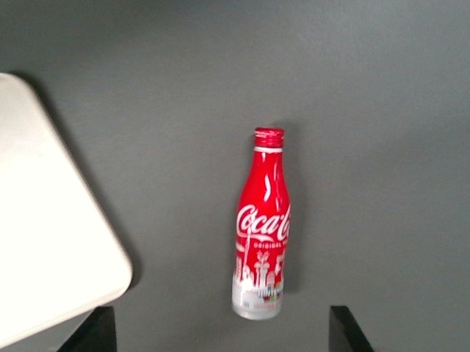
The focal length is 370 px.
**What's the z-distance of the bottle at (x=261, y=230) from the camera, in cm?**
~32.9 cm

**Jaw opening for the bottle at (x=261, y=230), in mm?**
~50 mm

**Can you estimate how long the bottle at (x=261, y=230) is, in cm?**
~18.3 cm

